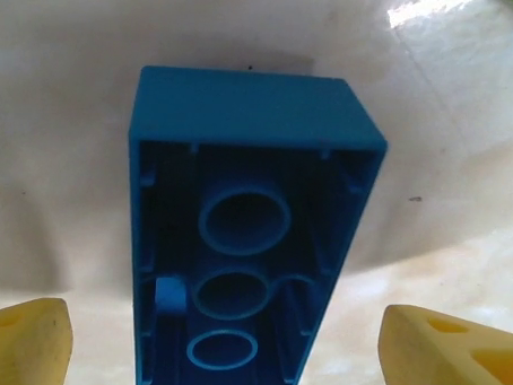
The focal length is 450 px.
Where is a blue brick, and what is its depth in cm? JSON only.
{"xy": [248, 260], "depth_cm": 6.9}
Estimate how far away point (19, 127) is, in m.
0.075
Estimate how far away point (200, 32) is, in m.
0.068
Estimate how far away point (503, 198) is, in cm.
9.3
